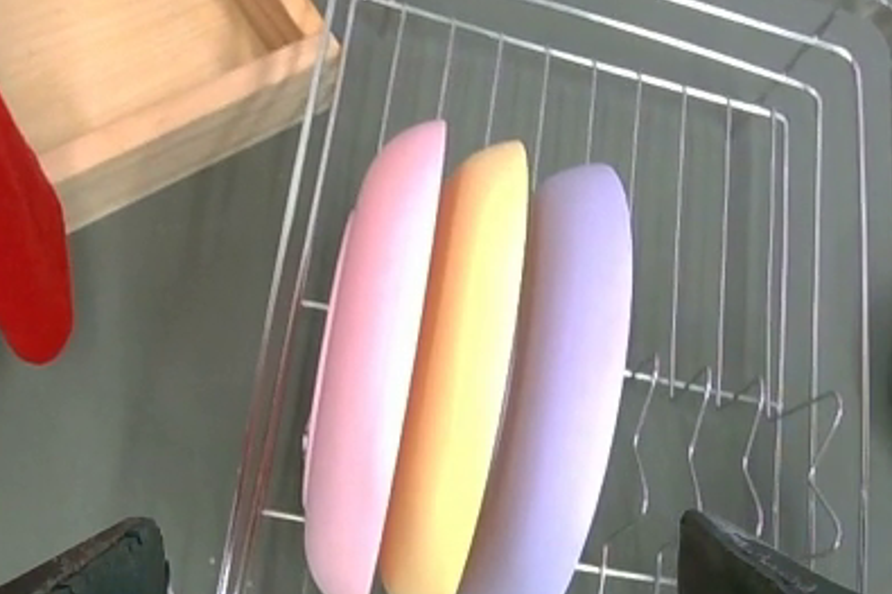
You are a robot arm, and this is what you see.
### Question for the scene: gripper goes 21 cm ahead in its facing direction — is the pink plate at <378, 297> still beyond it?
No.

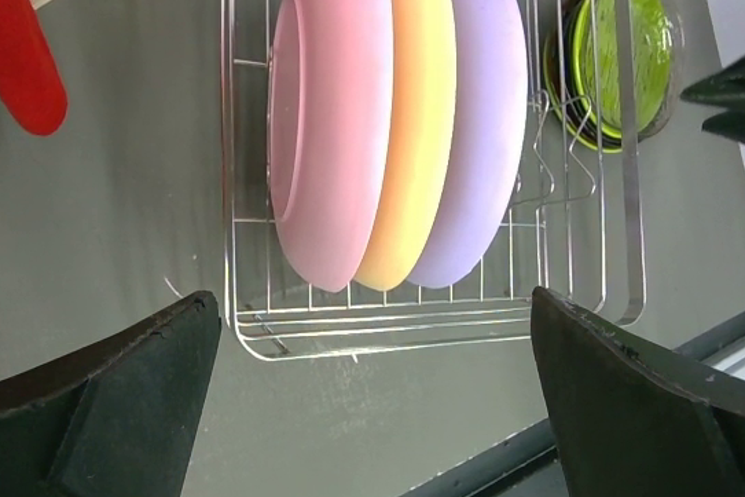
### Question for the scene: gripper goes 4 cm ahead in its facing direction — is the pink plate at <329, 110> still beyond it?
Yes.

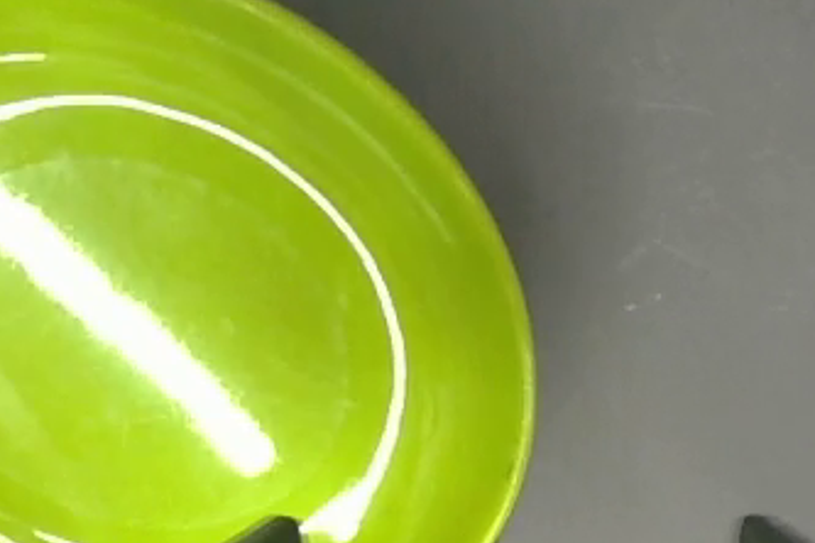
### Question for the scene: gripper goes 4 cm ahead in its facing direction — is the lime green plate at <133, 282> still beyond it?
Yes.

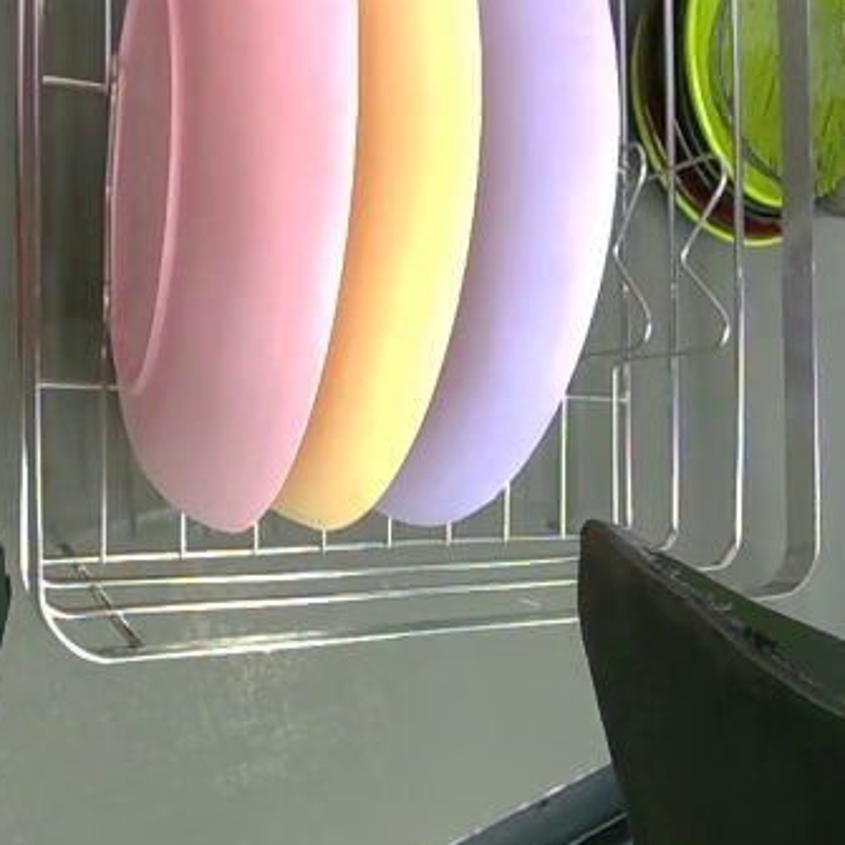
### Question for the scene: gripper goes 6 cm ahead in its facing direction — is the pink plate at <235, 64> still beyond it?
Yes.

